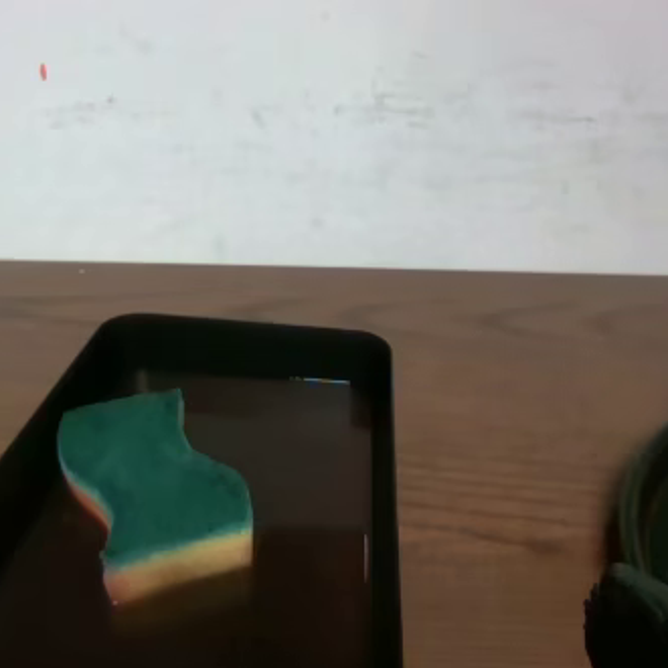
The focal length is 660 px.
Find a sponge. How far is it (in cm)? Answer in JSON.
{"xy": [167, 498], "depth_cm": 30.9}
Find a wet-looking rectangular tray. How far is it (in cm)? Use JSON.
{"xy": [288, 660], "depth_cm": 26.8}
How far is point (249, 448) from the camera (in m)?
0.382
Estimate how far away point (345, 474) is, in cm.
36.4
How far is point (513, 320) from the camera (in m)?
0.533
